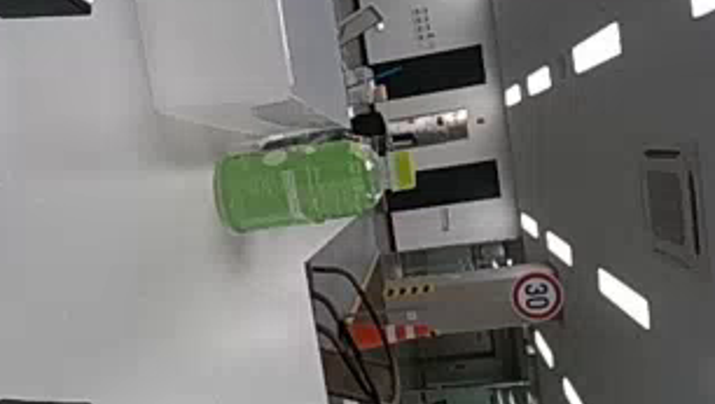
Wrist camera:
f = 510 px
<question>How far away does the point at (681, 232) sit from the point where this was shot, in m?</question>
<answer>3.741</answer>
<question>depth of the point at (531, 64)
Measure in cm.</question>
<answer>759.3</answer>
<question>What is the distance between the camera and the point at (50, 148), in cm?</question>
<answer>23.0</answer>
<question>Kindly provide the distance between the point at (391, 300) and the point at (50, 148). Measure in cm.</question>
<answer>842.2</answer>
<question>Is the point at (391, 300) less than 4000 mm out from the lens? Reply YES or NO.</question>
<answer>NO</answer>
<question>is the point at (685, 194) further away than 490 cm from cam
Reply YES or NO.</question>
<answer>NO</answer>
